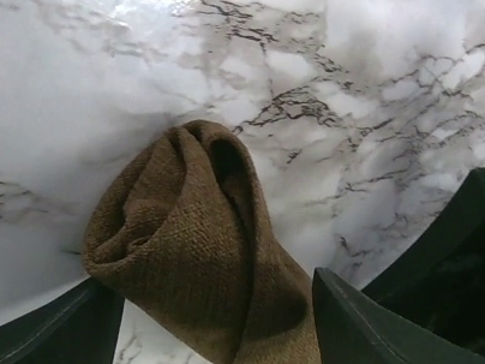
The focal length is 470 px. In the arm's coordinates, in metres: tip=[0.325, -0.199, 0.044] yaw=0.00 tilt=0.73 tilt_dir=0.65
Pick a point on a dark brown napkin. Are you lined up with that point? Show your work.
Dark brown napkin: at (179, 237)
Going straight down, the gripper lands at: (217, 278)
Error right in the picture ≈ -0.017 m
Error up in the picture ≈ 0.024 m
Picture right, in the arm's axes = (cos(yaw), sin(yaw)) = (cos(0.00), sin(0.00)) = (1.000, 0.000)
Picture up, in the arm's axes = (-sin(yaw), cos(yaw)) = (0.000, 1.000)
Move = error right × picture right + error up × picture up = -0.017 × (1.000, 0.000) + 0.024 × (0.000, 1.000) = (-0.017, 0.024) m
Target = tip + move = (0.325, -0.199) + (-0.017, 0.024) = (0.308, -0.175) m
Distance to move = √((-0.017)² + 0.024²) = 0.029 m
Lined up (within 0.02 m)? 0.029 ≥ 0.02, so no
